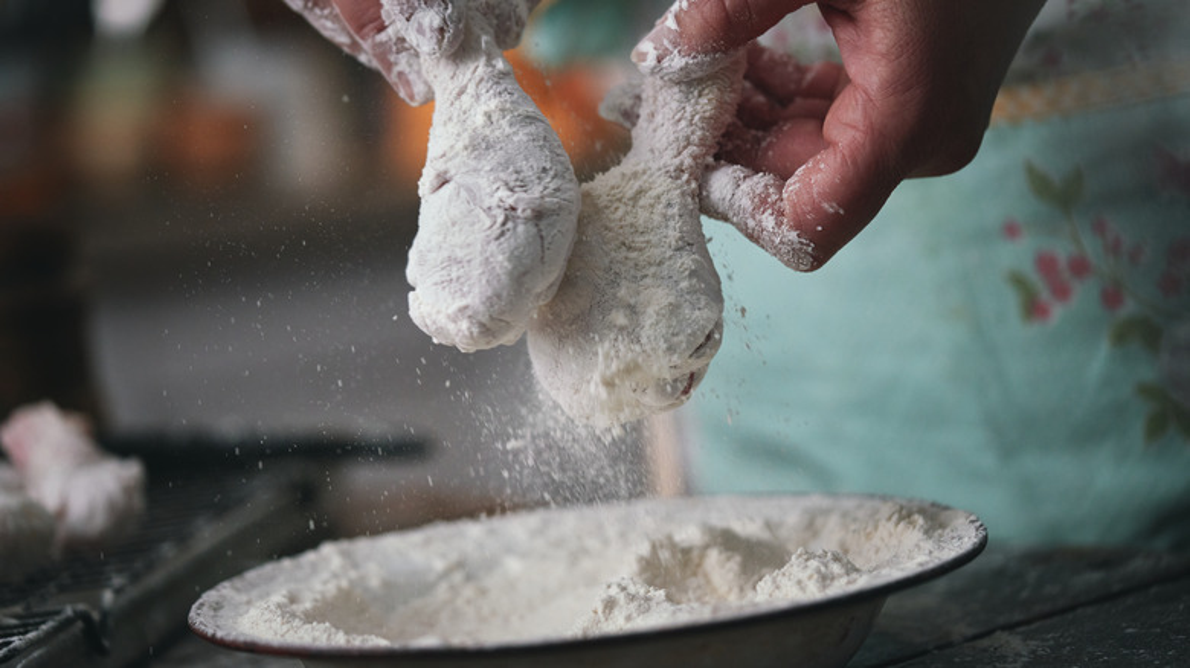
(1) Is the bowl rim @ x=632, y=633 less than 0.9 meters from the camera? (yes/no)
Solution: Yes.
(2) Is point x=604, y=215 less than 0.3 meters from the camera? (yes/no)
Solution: No.
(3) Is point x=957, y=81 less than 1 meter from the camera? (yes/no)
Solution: Yes.
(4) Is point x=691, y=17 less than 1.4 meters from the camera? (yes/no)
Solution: Yes.
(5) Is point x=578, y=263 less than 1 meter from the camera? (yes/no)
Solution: Yes.
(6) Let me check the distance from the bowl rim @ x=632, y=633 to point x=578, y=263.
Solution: 6 inches.
